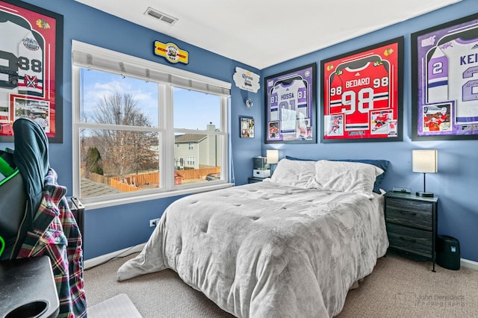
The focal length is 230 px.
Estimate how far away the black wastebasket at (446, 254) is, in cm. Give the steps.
Endpoints: (448, 235), (448, 269)
Actual span ≈ 32.5 cm
Span in pixels = 269 - 235 = 34 px
Depth = focal length × actual span / span in pixels = 230 × 32.5 / 34 = 219.9 cm
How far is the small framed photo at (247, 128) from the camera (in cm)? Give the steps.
Endpoints: (246, 116), (246, 137)
Actual span ≈ 36.4 cm
Span in pixels = 137 - 116 = 21 px
Depth = focal length × actual span / span in pixels = 230 × 36.4 / 21 = 398.7 cm
